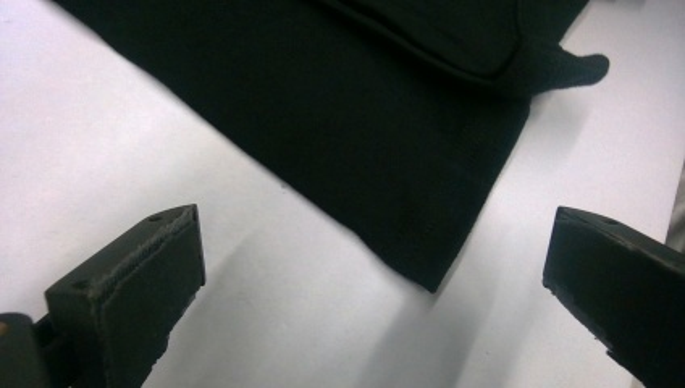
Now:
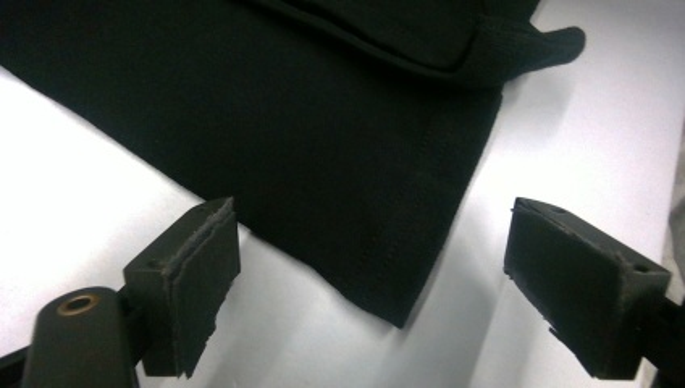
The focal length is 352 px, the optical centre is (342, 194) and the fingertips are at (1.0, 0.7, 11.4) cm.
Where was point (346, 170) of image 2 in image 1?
[390, 155]
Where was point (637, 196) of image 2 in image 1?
[641, 210]
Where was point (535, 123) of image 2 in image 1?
[554, 138]
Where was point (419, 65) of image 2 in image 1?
[461, 71]
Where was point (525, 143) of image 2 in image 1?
[544, 153]
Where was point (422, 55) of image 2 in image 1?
[465, 63]
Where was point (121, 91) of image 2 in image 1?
[195, 62]
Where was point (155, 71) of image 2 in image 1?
[226, 50]
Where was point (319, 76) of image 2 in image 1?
[369, 71]
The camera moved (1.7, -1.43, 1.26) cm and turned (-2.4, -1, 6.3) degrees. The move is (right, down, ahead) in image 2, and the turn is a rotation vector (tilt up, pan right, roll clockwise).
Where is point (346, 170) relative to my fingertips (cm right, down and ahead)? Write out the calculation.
In image 1: (390, 155)
Lens distortion: small
Without the rotation = (390, 155) rotated by (2.4, 1, -6.3) degrees = (391, 134)
Parallax in x = 391 - 346 = 45 px
Pixels from centre = 391 - 342 = 49 px
Depth = (focal length · move right - pixels from centre · move ahead) / parallax = (352 · 1.7 - 49 · 1.26) / 45 = (598.4 - 61.74) / 45 = 536.66 / 45 = 11.9 cm
Right of the camera = (x - centre x) · depth / focal length = (346 - 342) · 11.9 / 352 = 0.1 cm
Down from the camera = (y - centre y) · depth / focal length = (170 - 194) · 11.9 / 352 = -0.8 cm
Offset = (right, down, depth) - fingertips = (0.1, -0.8, 11.9) - (1.0, 0.7, 11.4) = (-0.9, -1.5, 0.5) cm
Would the fingertips close on that exact spot? maybe
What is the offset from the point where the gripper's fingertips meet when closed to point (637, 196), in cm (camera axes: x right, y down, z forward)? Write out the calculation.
In image 1: (641, 210)
Lens distortion: small
Without the rotation = (641, 210) rotated by (2.4, 1, -6.3) degrees = (651, 162)
Parallax in y = 162 - 196 = -34 px
Pixels from centre = 162 - 194 = -32 px
Depth = (focal length · move down - pixels from centre · move ahead) / parallax = (352 · (-1.43) - (-32) · 1.26) / (-34) = (-503.36 - (-40.32)) / (-34) = -463.04 / (-34) = 13.6 cm
Right of the camera = (x - centre x) · depth / focal length = (637 - 342) · 13.6 / 352 = 11.4 cm
Down from the camera = (y - centre y) · depth / focal length = (196 - 194) · 13.6 / 352 = 0.1 cm
Offset = (right, down, depth) - fingertips = (11.4, 0.1, 13.6) - (1.0, 0.7, 11.4) = (10.4, -0.6, 2.2) cm
Would the fingertips close on that exact spot? no
